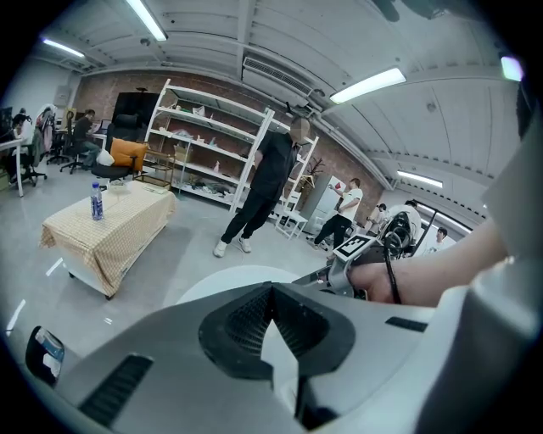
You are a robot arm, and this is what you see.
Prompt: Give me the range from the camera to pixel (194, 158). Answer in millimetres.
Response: Roughly 2340 millimetres.

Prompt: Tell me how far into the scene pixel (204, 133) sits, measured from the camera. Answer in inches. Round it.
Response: About 88 inches from the camera.

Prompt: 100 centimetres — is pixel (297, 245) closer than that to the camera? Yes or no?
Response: no

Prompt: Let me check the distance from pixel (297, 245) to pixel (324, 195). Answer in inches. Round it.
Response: Roughly 53 inches.

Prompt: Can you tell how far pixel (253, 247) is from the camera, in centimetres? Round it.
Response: 168 centimetres or so.

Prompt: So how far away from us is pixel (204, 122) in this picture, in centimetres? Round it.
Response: Roughly 184 centimetres.

